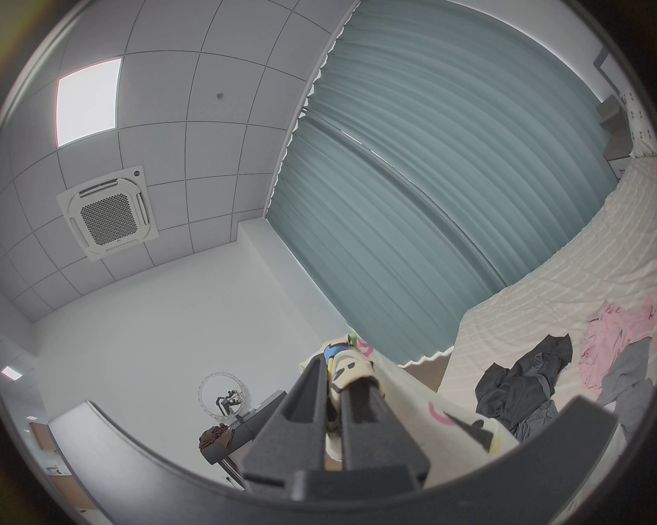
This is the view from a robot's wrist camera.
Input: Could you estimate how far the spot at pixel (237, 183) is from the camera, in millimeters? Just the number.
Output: 1923
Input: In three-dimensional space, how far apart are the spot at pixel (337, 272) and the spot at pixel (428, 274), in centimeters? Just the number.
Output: 100.7
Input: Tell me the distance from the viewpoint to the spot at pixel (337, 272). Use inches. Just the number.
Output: 80.5
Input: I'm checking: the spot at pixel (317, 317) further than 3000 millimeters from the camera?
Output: no
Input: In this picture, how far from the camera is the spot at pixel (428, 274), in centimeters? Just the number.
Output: 134.0
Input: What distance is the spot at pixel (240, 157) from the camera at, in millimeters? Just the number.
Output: 1674
